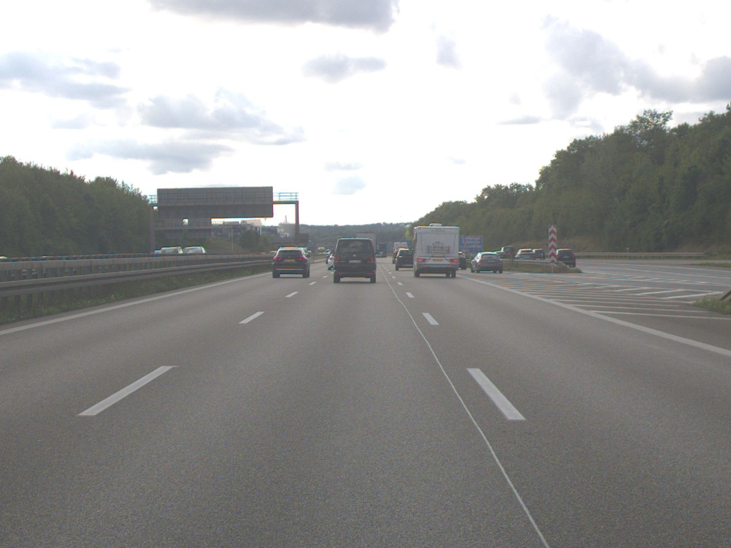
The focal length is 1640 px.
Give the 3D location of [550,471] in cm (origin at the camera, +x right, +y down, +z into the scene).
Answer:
(124, 132, 1100)

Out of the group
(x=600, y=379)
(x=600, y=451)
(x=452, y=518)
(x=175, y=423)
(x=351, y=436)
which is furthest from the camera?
(x=600, y=379)

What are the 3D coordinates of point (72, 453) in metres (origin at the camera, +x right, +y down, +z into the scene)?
(-2.14, 1.31, 12.01)

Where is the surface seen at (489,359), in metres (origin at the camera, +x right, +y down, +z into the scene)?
(1.68, 1.15, 22.21)

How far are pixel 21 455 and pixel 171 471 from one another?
1371 mm

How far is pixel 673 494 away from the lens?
10.2 m

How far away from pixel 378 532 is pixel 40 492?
244cm

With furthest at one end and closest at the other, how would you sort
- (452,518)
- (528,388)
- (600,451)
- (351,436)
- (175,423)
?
(528,388), (175,423), (351,436), (600,451), (452,518)

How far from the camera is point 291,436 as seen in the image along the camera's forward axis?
516 inches

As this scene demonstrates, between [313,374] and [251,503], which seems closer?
[251,503]

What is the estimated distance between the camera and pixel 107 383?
18066 millimetres

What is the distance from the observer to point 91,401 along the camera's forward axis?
1593cm

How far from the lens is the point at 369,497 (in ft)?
32.7

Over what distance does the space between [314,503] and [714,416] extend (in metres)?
6.13

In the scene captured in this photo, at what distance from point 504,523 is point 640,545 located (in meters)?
0.93

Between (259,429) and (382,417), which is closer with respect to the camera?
(259,429)

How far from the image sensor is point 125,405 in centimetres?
1553

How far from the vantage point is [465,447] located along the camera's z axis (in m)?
12.6

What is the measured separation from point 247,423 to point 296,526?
17.0 feet

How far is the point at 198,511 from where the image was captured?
31.2 ft

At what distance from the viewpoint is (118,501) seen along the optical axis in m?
9.79

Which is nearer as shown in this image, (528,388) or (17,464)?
(17,464)

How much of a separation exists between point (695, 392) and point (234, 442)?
6625mm
